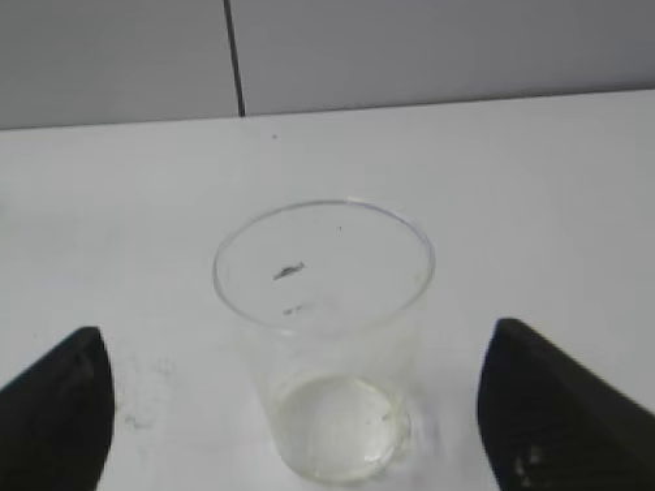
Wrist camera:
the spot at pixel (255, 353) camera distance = 8 in
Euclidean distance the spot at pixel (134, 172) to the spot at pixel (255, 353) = 11 in
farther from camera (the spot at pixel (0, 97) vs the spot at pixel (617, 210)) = the spot at pixel (0, 97)
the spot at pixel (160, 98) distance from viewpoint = 20 in
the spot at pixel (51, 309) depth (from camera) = 13 in
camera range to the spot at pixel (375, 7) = 18 in
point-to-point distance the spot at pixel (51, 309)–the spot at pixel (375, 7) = 12 in
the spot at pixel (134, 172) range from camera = 18 in
